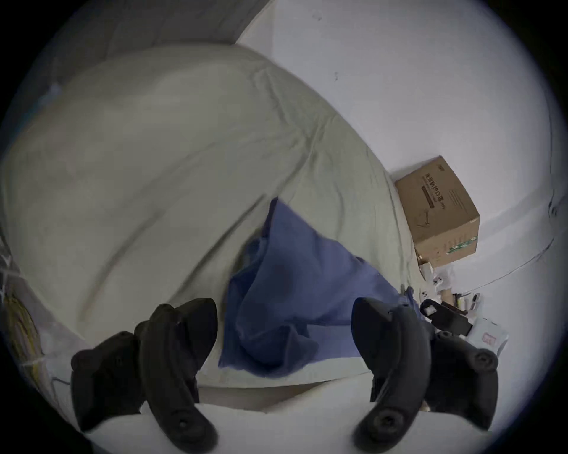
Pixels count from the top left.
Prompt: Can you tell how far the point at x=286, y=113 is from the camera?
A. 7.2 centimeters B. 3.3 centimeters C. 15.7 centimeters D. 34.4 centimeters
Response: D

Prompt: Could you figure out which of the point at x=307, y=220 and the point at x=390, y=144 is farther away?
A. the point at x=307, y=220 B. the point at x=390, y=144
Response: B

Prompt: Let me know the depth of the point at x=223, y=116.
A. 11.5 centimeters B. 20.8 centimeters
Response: B

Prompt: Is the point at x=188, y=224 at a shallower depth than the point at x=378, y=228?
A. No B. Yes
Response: B

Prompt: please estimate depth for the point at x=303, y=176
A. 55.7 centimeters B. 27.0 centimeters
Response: B

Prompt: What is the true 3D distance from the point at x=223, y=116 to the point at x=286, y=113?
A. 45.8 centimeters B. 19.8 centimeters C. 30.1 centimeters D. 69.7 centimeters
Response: B

